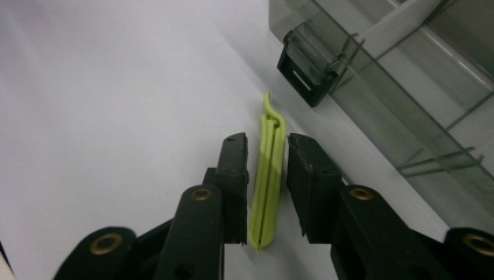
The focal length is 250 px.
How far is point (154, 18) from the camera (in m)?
0.14
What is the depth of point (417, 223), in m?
0.11
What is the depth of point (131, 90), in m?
0.13
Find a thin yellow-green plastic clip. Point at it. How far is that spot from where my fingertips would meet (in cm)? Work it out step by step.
Where the fingertips would meet: at (266, 154), depth ≈ 11.2 cm
Thin yellow-green plastic clip: at (262, 212), depth ≈ 9.2 cm
Ahead = object depth - fingertip depth = 9.2 - 11.2 = -2.0 cm
Right of the fingertips ≈ -0.3 cm
Down from the fingertips ≈ 2.0 cm
Straight-line distance = √(ahead² + right² + down²) = √((-2.0)² + (-0.3)² + 2.0²) = 2.8 cm
